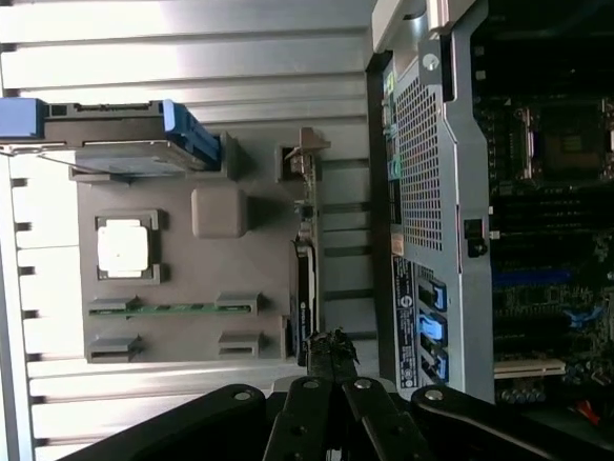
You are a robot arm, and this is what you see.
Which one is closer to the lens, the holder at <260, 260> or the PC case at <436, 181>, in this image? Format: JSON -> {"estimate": "PC case"}
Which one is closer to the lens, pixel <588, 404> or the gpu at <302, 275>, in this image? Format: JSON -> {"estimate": "gpu at <302, 275>"}
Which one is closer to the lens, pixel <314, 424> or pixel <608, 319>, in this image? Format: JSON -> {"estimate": "pixel <314, 424>"}
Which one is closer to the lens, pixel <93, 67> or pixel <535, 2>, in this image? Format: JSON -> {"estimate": "pixel <535, 2>"}
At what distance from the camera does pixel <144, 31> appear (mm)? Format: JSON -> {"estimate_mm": 367}
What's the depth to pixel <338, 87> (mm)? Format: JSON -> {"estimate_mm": 374}
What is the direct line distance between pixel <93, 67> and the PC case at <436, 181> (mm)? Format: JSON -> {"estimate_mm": 319}
